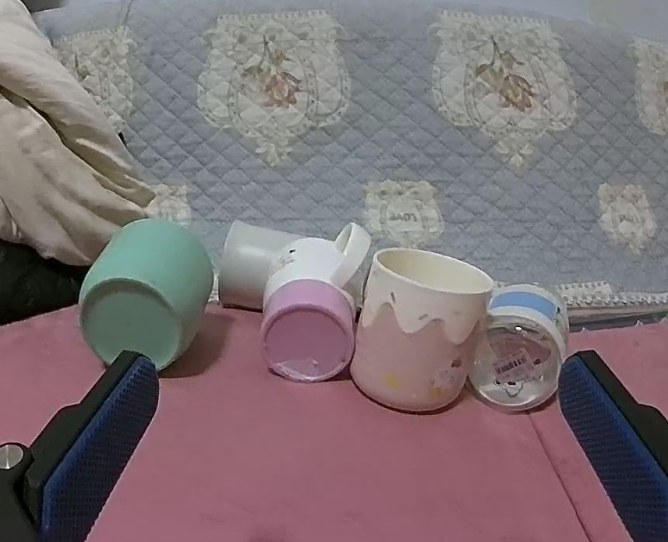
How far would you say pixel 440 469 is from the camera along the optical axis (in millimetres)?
255

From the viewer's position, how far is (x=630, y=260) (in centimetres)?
51.3

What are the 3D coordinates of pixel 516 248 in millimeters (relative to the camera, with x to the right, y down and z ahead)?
(209, -23, 526)

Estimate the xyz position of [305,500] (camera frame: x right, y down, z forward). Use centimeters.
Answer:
(-1.6, 11.6, 22.3)

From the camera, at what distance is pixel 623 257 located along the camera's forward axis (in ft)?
1.687

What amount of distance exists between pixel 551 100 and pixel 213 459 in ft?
1.793

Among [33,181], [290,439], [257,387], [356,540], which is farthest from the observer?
[33,181]

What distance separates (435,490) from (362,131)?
16.79 inches

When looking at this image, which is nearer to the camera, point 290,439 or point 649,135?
point 290,439

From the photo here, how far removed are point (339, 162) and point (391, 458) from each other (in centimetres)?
37.7

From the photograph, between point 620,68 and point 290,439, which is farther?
point 620,68

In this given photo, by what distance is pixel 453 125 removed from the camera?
54.2 cm

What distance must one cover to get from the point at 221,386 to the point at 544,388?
0.756 feet

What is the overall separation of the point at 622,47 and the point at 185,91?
0.598 m

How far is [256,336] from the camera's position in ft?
1.274

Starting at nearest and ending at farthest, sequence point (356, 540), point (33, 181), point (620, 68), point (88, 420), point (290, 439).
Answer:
point (88, 420) < point (356, 540) < point (290, 439) < point (33, 181) < point (620, 68)

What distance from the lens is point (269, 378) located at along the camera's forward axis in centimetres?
33.0

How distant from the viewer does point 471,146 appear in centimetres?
54.2

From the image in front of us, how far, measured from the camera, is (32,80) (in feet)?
1.133

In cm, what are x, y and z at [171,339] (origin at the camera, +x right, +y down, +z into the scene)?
(-10.4, 4.6, 29.4)

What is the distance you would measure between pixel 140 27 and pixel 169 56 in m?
0.071

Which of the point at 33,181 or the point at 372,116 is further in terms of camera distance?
the point at 372,116

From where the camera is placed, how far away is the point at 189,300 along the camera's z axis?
1.007 ft
